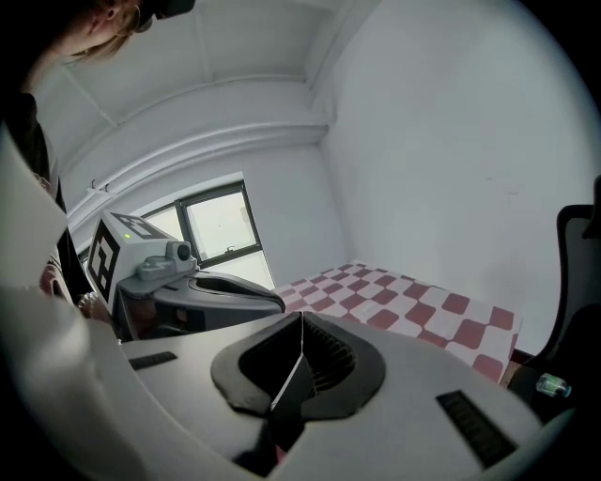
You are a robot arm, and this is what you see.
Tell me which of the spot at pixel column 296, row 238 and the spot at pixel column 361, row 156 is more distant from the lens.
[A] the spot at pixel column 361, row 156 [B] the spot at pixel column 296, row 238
B
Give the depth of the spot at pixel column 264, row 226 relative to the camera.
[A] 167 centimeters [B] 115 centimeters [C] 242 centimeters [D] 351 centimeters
A
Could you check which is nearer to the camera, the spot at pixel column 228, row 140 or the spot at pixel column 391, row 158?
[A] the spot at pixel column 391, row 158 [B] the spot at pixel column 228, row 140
A
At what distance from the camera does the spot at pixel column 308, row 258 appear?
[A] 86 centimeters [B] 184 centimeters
B
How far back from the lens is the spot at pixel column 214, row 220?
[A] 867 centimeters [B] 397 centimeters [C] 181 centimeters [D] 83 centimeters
C
